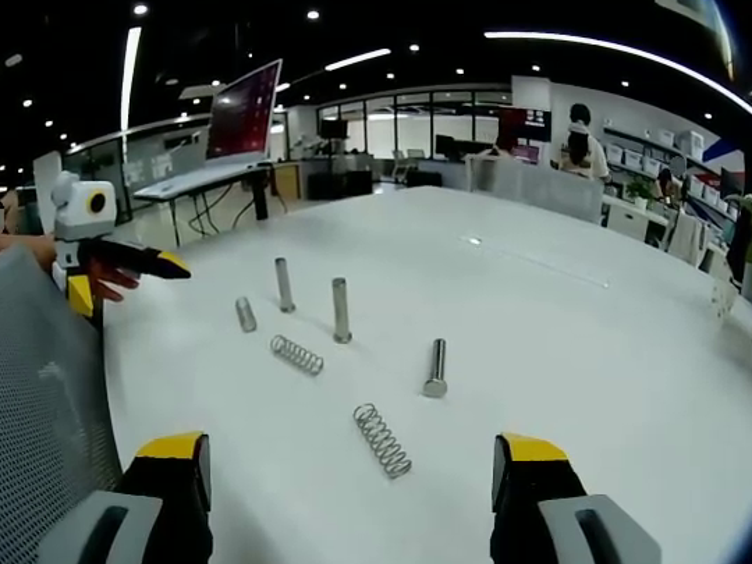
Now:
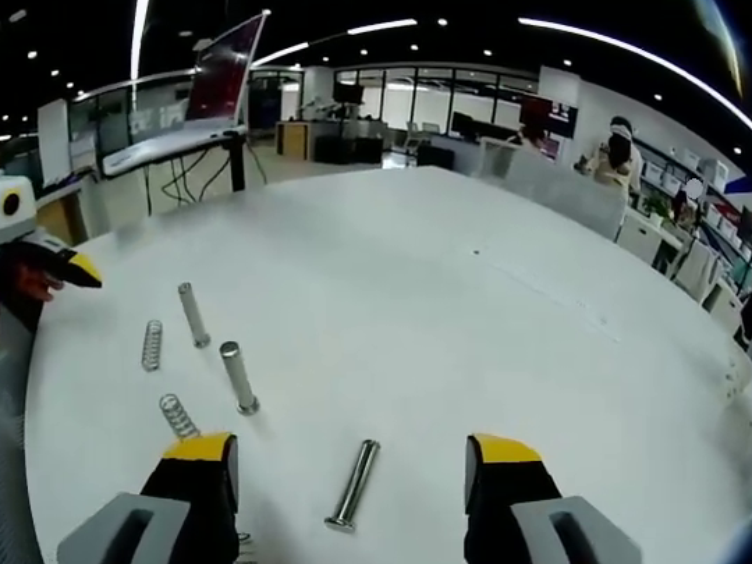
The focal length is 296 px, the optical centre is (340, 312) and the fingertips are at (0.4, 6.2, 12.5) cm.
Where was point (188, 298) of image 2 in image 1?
[282, 269]
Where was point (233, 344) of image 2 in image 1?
[339, 280]
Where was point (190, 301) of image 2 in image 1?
[283, 272]
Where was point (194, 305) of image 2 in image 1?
[286, 276]
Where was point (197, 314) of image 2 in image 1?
[287, 283]
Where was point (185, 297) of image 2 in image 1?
[280, 268]
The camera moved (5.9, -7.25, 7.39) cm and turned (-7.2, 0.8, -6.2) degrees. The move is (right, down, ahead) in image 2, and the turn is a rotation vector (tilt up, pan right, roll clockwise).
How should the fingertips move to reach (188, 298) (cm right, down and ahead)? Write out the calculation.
Same point in image 1: (282, 269)
Lens distortion: too large to triangulate
Estimated depth ≈ 20.3 cm
Right of the camera ≈ -11.5 cm
Down from the camera ≈ -1.0 cm
From the fingertips = (right, down, depth) − fingertips = (-11.5, -1.0, 20.3) − (0.4, 6.2, 12.5) = (-11.9, -7.2, 7.8) cm
Is that point where the fingertips would close? no
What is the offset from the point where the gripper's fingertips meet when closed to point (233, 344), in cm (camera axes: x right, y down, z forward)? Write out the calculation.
Same point in image 1: (339, 280)
Lens distortion: small
Corrected for the turn = (339, 280) rotated by (7.2, -0.8, 6.2) degrees = (340, 242)
Parallax in x = 340 − 233 = 107 px
Pixels from centre = 340 − 340 = 0 px
Depth = (focal length × move right − pixels from centre × move ahead) / parallax = (296 × 5.9 − 0 × 7.39) / 107 = (1746.4 − 0) / 107 = 1746.4 / 107 = 16.3 cm
Right of the camera ≈ -6.2 cm
Down from the camera ≈ 1.9 cm
From the fingertips = (right, down, depth) − fingertips = (-6.2, 1.9, 16.3) − (0.4, 6.2, 12.5) = (-6.6, -4.3, 3.8) cm
Is that point where the fingertips would close? no
